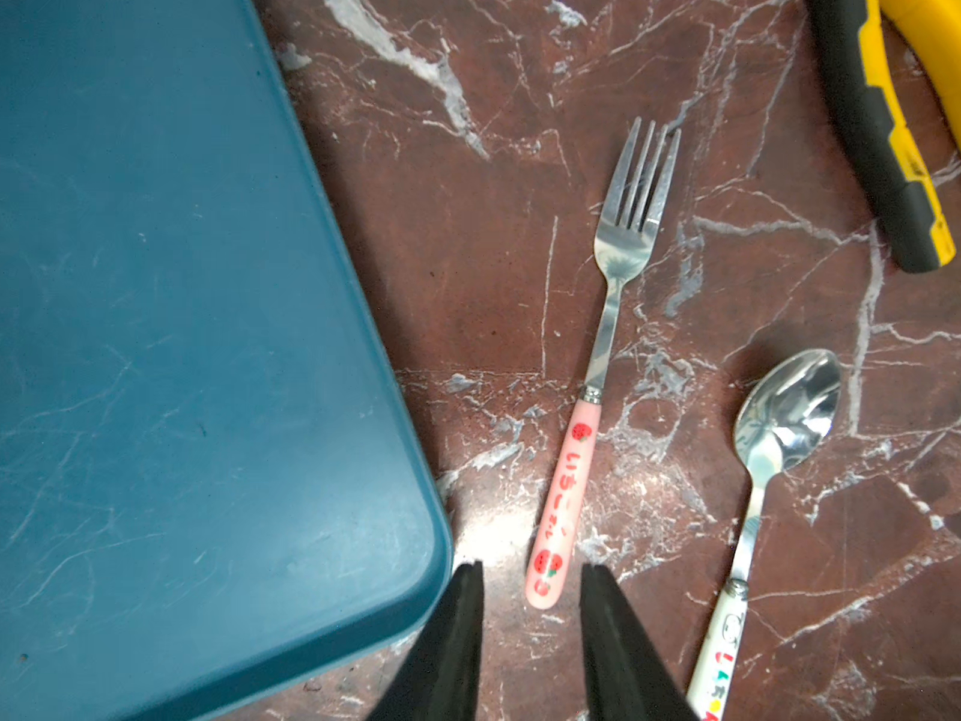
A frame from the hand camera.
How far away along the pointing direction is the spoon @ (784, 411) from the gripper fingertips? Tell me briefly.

Something like 7 centimetres.

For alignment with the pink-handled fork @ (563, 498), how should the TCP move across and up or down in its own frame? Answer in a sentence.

The gripper should go 1 centimetre to the right and 3 centimetres down.

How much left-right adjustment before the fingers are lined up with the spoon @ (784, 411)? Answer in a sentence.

It's 10 centimetres to the right.

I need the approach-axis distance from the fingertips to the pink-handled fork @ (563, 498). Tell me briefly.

6 centimetres ahead.

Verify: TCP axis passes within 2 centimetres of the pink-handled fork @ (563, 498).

No.

